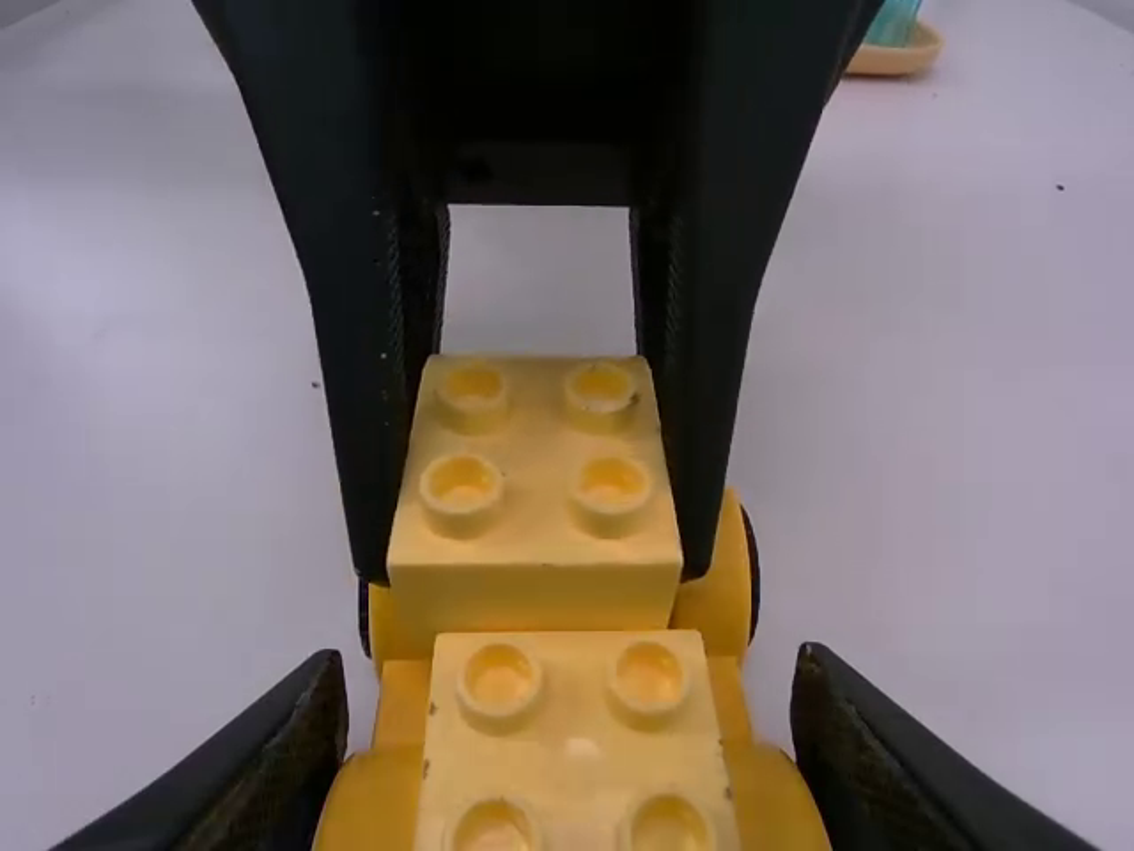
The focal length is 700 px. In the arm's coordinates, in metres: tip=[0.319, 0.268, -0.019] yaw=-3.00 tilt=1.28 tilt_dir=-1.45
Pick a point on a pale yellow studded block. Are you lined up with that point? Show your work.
Pale yellow studded block: at (573, 740)
Where the gripper would land if lowered vertically: (574, 688)
Gap right in the picture ≈ -0.001 m
Gap up in the picture ≈ -0.015 m
Picture right, in the arm's axes = (cos(yaw), sin(yaw)) = (cos(-3.00), sin(-3.00)) = (-0.990, -0.141)
Picture up, in the arm's axes = (-sin(yaw), cos(yaw)) = (0.141, -0.990)
Move = gap right × picture right + gap up × picture up = -0.001 × (-0.990, -0.141) + (-0.015) × (0.141, -0.990) = (-0.001, 0.015) m
New position = tip + move = (0.319, 0.268) + (-0.001, 0.015) = (0.318, 0.283) m
Length of the move = √((-0.001)² + 0.015²) = 0.015 m
Lined up (within 0.02 m)? 0.015 < 0.02, so yes
